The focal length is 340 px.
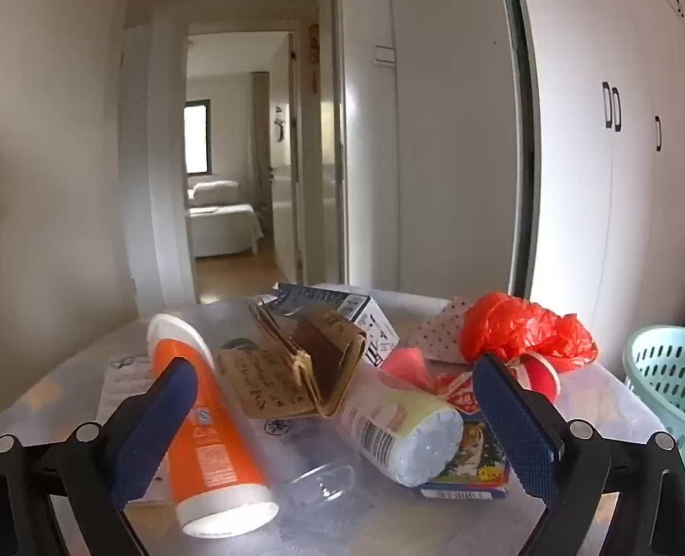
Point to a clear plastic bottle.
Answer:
(392,425)

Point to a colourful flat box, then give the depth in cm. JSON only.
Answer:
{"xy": [470, 464], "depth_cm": 15.7}

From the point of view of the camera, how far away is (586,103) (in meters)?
0.578

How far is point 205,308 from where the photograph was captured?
1.302 feet

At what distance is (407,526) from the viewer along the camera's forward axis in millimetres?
139

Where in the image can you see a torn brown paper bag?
[303,369]

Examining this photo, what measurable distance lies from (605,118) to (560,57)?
0.239 m

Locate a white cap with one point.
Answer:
(228, 519)

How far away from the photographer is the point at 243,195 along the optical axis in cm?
485.6

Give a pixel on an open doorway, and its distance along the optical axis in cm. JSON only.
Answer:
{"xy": [236, 145], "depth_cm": 477.9}

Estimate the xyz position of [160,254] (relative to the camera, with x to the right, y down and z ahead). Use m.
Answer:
(-1.255, -0.151, 2.127)

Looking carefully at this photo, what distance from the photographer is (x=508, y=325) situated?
0.858 ft

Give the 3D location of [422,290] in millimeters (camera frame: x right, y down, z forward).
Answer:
(256, 41, 1084)

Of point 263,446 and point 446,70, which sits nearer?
point 263,446

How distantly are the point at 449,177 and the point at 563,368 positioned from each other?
703mm

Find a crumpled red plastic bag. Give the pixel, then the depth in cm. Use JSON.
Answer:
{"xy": [526, 330], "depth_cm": 25.9}

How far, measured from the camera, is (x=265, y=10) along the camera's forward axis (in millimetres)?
1721

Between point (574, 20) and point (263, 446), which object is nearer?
point (263, 446)

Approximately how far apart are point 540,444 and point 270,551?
139 millimetres

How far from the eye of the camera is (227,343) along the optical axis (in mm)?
324

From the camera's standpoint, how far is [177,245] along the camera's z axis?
85.04 inches

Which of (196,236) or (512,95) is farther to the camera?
(196,236)

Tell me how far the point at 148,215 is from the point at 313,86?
1.389 meters
